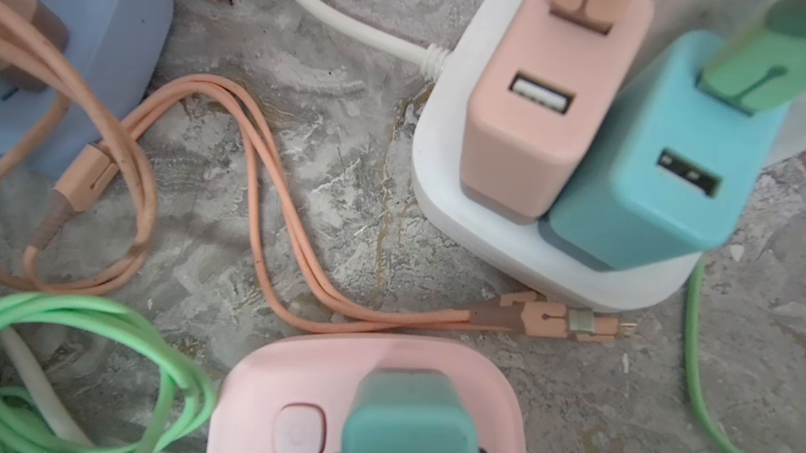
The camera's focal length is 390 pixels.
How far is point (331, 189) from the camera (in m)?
0.16
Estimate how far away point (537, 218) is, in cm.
10.9
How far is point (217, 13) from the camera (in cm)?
16.9
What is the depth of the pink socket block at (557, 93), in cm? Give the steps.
True size ≈ 2.5 cm
Edge pixels: (490, 59), (603, 117)
Size in the image = √((603 - 490)² + (117 - 59)²) = 127 px
Distance = focal length · true size / size in the image = 390 · 2.5 / 127 = 7.7 cm
